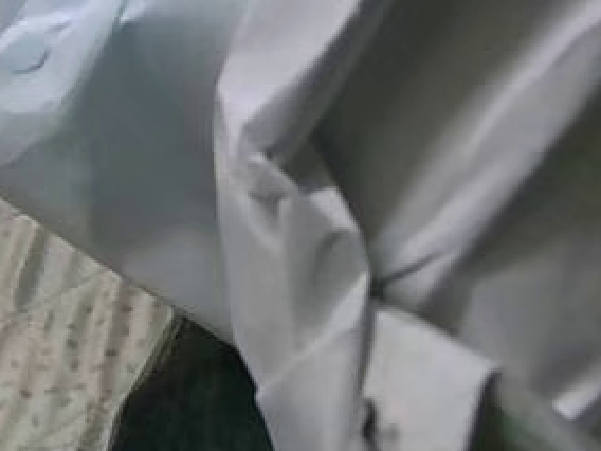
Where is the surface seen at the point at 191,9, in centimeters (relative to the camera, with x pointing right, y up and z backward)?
(-0.8, 1.7, -6.6)

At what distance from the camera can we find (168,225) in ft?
0.230

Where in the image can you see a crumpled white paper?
[415, 104]

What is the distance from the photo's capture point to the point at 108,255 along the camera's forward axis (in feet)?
0.237

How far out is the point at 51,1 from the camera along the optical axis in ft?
0.245

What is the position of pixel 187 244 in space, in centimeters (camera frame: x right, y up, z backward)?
(-0.9, -0.2, -7.0)

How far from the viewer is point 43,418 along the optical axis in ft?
1.657

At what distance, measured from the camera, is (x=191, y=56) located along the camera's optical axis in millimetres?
66

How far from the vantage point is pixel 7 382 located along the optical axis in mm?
524

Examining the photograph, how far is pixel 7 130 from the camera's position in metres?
0.069

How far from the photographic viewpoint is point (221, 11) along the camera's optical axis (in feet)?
0.215
